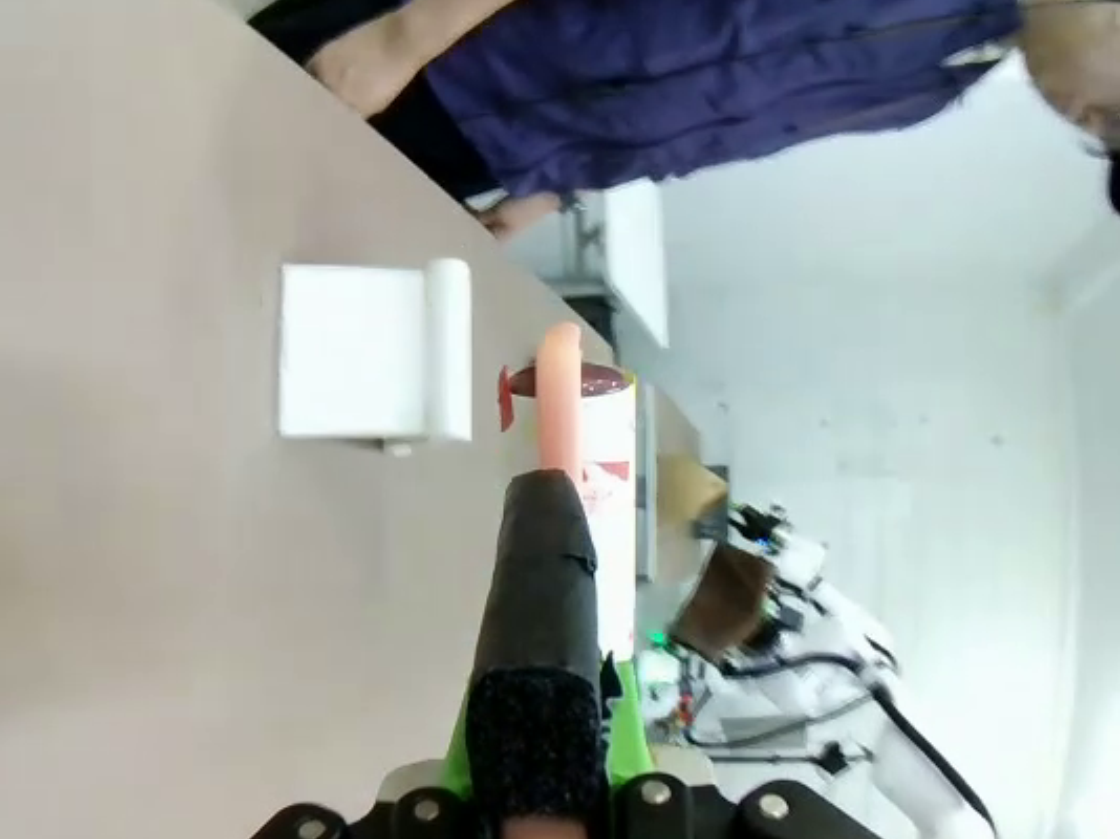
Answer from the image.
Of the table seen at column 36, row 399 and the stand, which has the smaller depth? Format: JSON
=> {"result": "table"}
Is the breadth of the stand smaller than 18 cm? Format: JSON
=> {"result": true}
